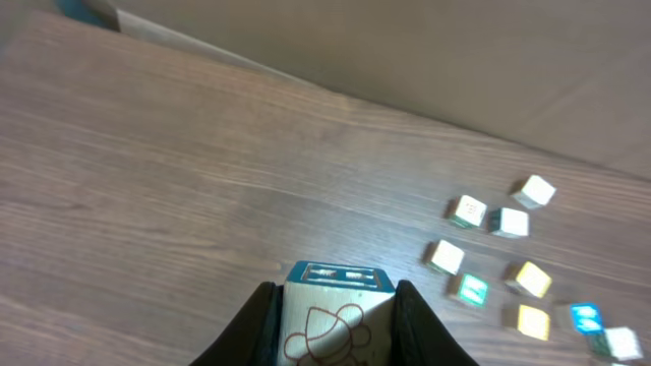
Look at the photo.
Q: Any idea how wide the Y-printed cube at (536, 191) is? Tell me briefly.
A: Roughly 0.040 m.
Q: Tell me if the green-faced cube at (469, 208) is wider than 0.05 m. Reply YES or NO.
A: NO
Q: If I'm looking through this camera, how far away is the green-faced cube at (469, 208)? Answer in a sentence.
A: It's roughly 0.413 m from the lens.
